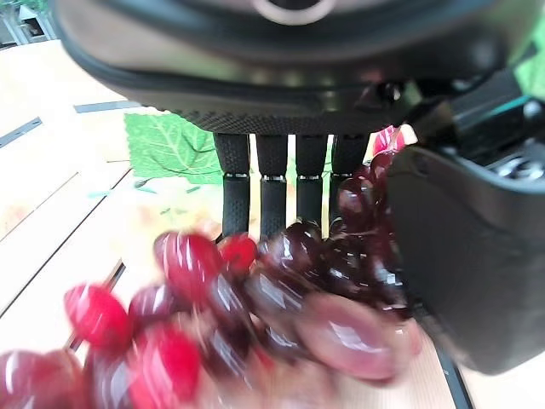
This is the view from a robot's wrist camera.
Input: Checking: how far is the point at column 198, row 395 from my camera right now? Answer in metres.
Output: 0.07
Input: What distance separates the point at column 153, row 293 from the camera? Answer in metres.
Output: 0.08
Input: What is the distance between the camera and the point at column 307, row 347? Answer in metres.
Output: 0.07
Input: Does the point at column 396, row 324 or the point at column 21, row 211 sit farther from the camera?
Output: point at column 21, row 211
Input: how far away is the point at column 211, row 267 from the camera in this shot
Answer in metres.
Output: 0.08
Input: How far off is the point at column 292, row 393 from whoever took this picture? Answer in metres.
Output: 0.07
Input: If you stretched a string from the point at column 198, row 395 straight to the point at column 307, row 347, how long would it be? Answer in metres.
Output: 0.03
